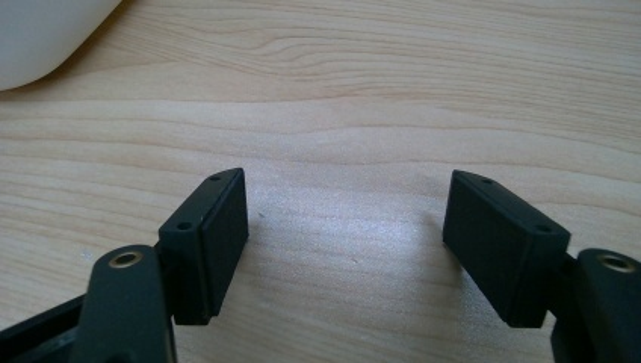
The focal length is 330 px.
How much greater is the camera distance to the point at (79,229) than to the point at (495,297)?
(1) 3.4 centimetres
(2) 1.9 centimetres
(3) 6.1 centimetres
(1)
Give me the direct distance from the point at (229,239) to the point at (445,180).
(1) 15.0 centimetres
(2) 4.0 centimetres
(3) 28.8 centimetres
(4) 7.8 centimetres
(4)
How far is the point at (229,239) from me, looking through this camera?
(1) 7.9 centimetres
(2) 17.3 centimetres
(1)
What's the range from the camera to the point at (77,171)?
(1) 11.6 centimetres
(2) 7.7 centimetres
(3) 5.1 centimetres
(1)
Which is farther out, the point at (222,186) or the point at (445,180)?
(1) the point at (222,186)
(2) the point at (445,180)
(2)
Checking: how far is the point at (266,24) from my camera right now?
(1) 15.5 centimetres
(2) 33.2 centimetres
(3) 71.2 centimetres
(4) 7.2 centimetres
(1)
